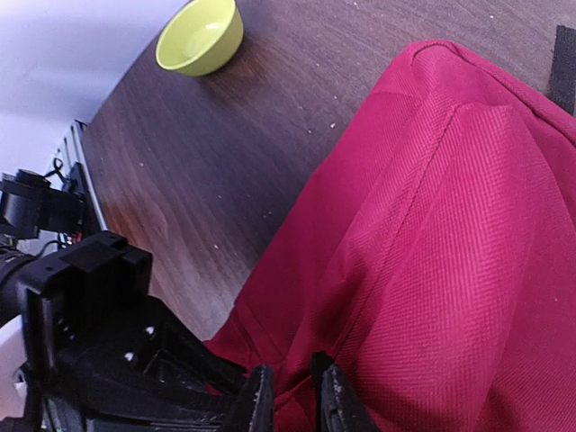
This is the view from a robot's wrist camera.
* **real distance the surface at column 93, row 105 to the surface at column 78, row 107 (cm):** 3.0
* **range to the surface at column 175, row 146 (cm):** 33.1
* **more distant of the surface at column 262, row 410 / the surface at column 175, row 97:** surface at column 175, row 97
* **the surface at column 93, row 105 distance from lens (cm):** 47.2
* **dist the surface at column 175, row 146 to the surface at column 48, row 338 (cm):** 28.3
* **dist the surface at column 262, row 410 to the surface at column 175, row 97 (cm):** 37.2
